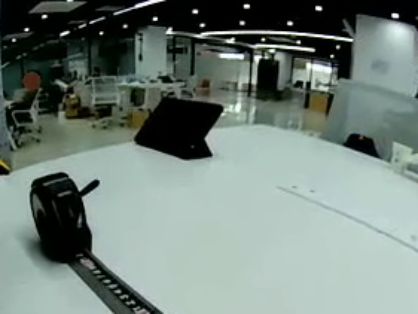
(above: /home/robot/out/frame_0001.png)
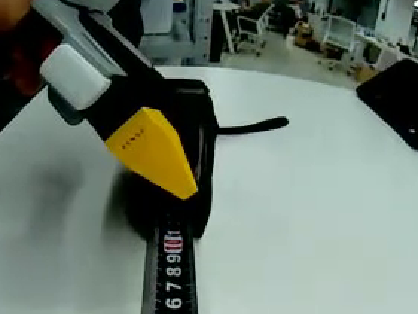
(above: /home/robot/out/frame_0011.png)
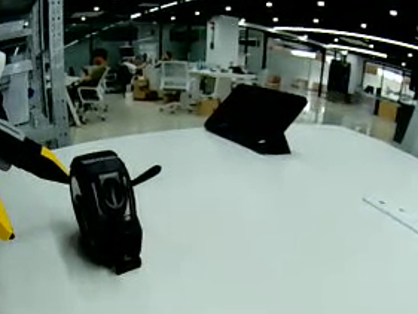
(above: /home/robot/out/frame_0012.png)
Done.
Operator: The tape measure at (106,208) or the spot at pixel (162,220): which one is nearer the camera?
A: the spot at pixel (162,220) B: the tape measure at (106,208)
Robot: B
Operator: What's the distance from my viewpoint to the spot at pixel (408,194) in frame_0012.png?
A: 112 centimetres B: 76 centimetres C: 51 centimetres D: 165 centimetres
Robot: C
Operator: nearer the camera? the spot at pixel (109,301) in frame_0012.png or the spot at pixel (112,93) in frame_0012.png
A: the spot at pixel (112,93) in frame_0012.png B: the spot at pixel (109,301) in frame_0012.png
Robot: B
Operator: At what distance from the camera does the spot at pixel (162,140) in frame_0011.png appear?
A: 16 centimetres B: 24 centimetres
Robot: A
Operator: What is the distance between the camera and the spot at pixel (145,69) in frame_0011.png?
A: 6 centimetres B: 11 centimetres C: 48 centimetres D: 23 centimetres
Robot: D
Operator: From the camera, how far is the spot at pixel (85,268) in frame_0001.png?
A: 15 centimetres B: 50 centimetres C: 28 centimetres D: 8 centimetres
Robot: C
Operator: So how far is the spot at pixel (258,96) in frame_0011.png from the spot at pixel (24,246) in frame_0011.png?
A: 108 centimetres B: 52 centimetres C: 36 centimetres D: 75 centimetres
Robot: C
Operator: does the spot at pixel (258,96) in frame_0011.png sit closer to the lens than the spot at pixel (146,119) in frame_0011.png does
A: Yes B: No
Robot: B
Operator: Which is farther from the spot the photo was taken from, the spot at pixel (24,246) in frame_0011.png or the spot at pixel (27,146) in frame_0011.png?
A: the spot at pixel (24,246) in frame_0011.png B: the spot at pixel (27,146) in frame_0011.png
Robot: B
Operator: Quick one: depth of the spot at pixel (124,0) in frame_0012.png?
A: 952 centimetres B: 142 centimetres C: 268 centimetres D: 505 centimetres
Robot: D
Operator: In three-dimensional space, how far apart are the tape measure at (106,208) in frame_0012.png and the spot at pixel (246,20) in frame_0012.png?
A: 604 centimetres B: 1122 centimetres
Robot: A
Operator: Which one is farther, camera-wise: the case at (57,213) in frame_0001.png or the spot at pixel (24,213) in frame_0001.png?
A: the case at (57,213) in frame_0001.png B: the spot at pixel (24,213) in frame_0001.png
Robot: B
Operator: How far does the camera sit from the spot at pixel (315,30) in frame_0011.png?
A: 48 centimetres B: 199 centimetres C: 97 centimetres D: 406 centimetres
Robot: D
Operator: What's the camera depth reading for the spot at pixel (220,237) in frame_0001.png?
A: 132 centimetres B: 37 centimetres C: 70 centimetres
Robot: B
